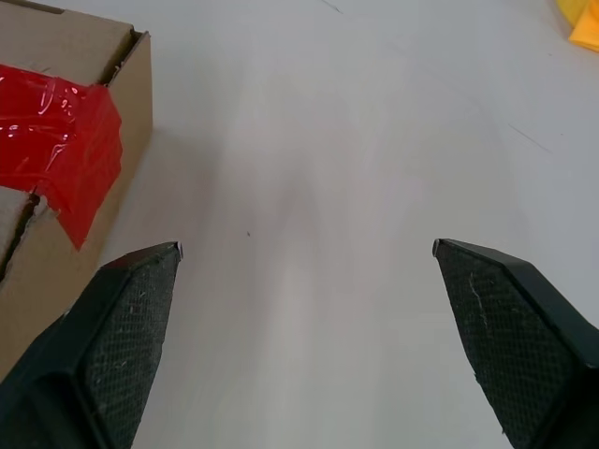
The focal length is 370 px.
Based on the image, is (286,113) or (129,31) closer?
(129,31)

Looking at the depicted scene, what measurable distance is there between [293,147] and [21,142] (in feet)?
0.420

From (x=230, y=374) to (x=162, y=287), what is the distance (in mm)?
70

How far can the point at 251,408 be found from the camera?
5.37 inches

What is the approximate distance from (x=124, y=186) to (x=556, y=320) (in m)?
0.169

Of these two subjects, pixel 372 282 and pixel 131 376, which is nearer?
pixel 131 376

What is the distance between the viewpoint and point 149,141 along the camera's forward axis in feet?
0.635

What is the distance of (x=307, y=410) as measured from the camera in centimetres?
13.9

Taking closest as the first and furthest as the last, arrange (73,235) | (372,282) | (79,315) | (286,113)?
(79,315)
(73,235)
(372,282)
(286,113)

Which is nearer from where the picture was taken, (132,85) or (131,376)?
(131,376)

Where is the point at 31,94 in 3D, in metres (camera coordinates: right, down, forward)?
(-0.088, -0.043, 0.123)

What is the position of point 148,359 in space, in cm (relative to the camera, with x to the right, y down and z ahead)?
(-3.1, 2.9, 7.8)

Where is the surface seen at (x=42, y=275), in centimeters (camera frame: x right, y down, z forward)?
(-7.6, 1.6, 11.1)

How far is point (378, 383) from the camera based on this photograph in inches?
5.72

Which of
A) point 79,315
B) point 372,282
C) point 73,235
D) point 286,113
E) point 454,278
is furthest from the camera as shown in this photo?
point 286,113

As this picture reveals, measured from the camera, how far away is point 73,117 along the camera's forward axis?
4.77 inches

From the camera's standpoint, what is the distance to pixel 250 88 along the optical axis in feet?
0.747

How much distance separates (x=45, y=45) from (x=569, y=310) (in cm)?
18.0

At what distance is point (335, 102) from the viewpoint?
0.232 metres

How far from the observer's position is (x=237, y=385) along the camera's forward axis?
0.140 m

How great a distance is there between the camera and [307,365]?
14.9 cm

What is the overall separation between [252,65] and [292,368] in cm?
18.7

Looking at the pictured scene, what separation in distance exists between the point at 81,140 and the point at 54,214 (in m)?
0.026
